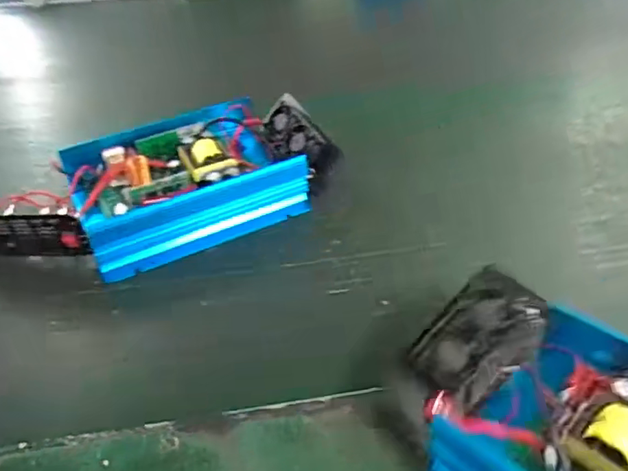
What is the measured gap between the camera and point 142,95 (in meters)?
1.218

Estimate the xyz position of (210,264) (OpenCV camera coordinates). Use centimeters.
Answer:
(-9.9, 2.8, 51.0)

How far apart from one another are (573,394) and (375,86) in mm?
1150

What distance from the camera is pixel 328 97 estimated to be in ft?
4.612

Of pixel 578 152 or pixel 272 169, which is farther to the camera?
pixel 578 152

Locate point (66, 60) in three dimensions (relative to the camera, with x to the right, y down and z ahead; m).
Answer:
(-0.503, -0.356, 1.079)

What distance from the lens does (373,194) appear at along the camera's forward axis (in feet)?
5.206

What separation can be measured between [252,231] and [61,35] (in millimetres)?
781

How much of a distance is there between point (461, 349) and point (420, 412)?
0.170ft

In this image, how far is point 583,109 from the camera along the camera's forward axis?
1896 mm

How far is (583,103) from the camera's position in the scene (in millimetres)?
1890

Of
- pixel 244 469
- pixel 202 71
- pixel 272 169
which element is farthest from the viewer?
pixel 202 71

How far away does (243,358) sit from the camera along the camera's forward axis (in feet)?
1.753

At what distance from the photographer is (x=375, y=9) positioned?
4.220 ft

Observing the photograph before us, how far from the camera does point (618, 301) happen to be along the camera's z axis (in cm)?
210.4

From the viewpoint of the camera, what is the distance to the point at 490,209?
1.963m

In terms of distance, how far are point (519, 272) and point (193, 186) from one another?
1.760m

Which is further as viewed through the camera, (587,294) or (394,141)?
(587,294)

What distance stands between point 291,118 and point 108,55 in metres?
0.734

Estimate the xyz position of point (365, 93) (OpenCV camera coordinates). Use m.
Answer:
(0.132, -0.369, 1.411)

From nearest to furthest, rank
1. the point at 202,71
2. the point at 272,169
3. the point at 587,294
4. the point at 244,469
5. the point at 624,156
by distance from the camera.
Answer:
the point at 244,469
the point at 272,169
the point at 202,71
the point at 624,156
the point at 587,294

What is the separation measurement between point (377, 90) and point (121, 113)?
0.648 m

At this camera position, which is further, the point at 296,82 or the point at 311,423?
the point at 296,82
